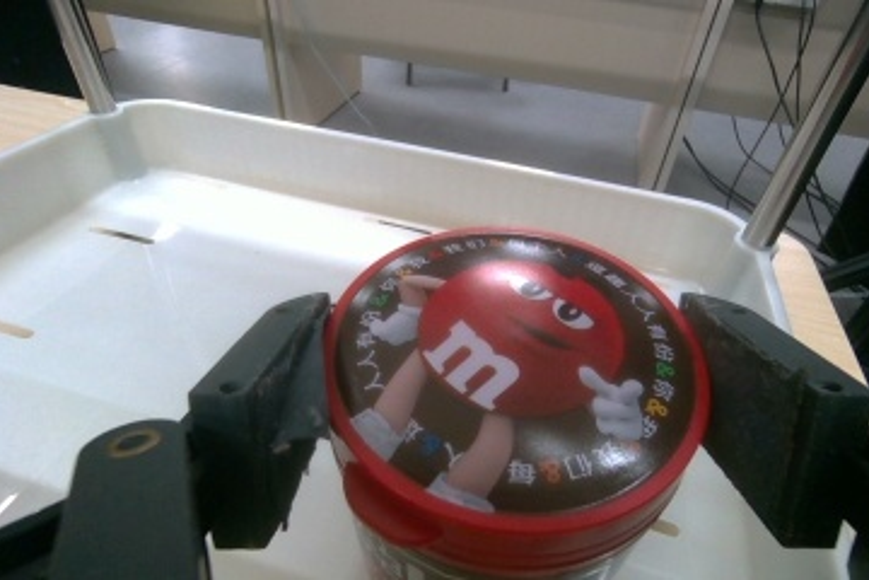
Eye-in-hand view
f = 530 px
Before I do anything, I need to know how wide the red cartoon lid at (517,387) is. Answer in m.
Approximately 0.057m.
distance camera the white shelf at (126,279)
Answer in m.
Close to 0.223m.
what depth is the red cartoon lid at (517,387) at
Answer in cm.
7.6cm, roughly.
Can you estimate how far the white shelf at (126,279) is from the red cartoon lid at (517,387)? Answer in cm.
Best guess: 21.0cm.
